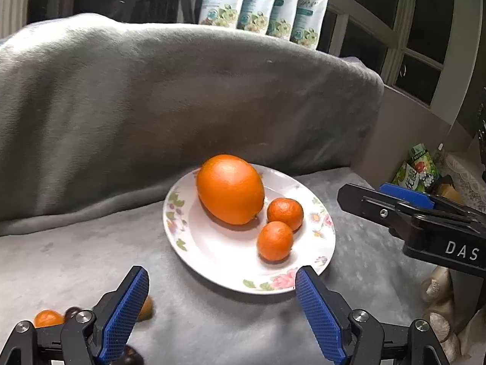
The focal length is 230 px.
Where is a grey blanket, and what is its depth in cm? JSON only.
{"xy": [79, 118], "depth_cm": 17.1}
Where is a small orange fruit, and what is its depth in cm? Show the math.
Position in the image: (276, 238)
Opposite edges: (267, 260), (282, 222)
Size in pixels = √((282 - 267)² + (260 - 222)²) = 41 px
Actual size ≈ 3.8 cm
Distance = focal length × actual size / size in pixels = 230 × 3.8 / 41 = 21.3 cm
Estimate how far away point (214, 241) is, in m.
0.234
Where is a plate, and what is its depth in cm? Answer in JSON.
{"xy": [221, 251], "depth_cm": 22.5}
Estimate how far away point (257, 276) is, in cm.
19.7
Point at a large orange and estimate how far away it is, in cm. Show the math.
Position in the image: (229, 186)
Opposite edges: (205, 162), (255, 215)
Size in pixels = √((255 - 205)² + (215 - 162)²) = 73 px
Actual size ≈ 7.3 cm
Distance = focal length × actual size / size in pixels = 230 × 7.3 / 73 = 23.0 cm
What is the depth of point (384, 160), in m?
0.500
